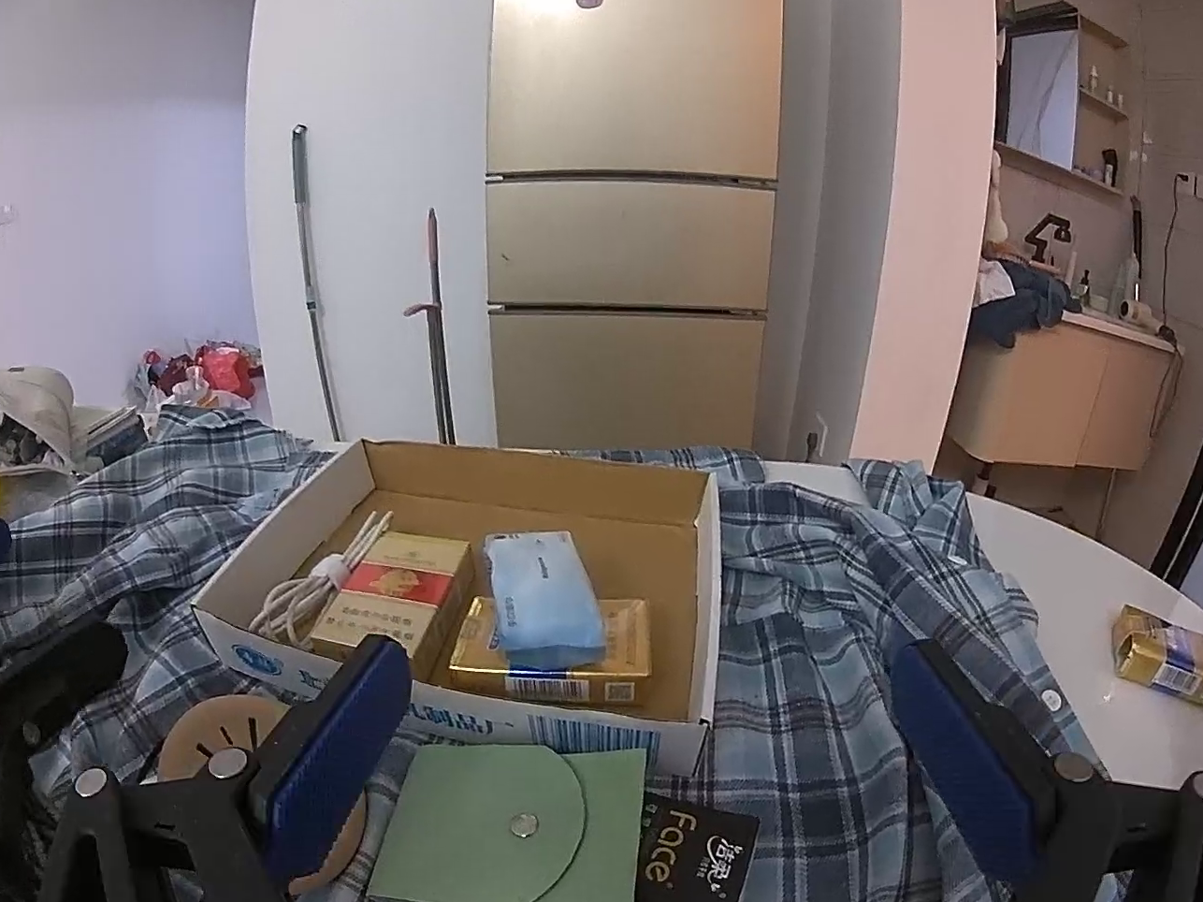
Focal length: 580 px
Q: Is the blue tissue pack narrower than 0.02 m or not? (Y/N)
A: N
Q: Is the blue tissue pack closer to the camera or farther from it than the fridge seen at (650, 135)?
A: closer
Q: If the fridge seen at (650, 135) is your reference, is the blue tissue pack up or down in this image?
A: down
